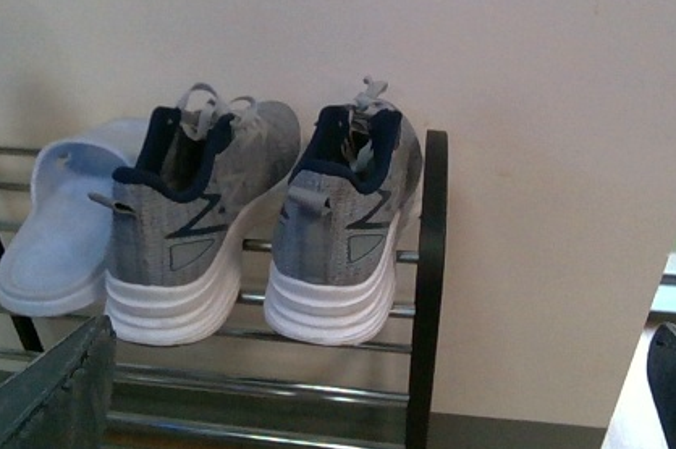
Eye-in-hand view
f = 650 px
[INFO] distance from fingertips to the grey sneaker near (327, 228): 31.0 cm
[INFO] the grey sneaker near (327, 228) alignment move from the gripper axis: left by 1.1 cm, down by 15.4 cm
